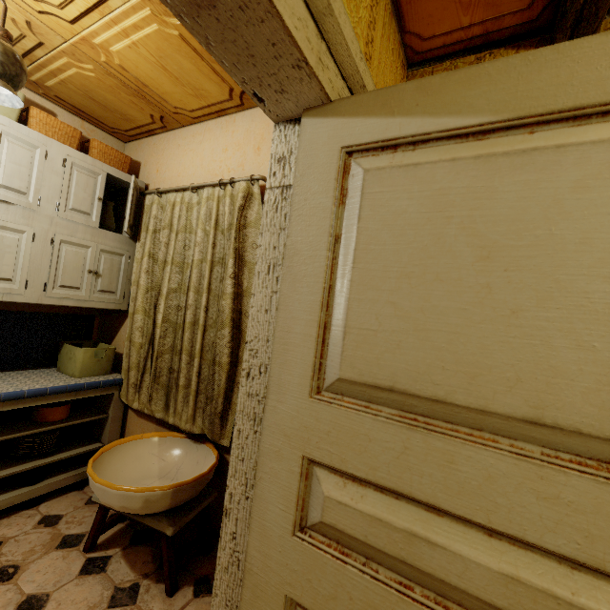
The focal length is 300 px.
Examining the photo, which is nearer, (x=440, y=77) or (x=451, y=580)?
(x=451, y=580)

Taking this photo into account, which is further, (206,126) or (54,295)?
(206,126)

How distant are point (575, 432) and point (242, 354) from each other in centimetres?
163

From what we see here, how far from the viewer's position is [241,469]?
3.10 ft

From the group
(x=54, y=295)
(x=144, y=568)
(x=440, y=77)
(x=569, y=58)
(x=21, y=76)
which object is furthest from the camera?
(x=54, y=295)

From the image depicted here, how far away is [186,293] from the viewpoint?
218 cm

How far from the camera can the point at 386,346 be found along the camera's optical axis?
737 millimetres

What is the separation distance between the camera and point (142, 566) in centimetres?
170

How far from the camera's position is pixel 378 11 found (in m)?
1.21

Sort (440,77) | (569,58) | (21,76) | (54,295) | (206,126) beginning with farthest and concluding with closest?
(206,126) → (54,295) → (21,76) → (440,77) → (569,58)

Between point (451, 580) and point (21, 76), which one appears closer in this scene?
point (451, 580)

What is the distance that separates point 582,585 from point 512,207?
2.35ft

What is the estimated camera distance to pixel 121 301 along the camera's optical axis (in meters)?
2.56

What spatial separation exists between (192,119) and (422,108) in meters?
2.27

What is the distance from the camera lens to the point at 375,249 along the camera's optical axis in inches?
30.4

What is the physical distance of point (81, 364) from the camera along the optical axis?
233cm

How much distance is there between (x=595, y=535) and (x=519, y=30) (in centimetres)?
193

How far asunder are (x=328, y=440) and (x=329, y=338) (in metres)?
0.26

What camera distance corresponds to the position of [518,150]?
0.64m

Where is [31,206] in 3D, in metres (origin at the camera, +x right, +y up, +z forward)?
(-1.79, 0.64, 1.99)

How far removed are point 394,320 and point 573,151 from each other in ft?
1.58

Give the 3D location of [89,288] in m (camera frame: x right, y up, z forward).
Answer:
(-1.65, 0.13, 2.33)

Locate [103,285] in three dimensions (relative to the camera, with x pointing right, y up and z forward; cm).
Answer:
(-160, 16, 242)
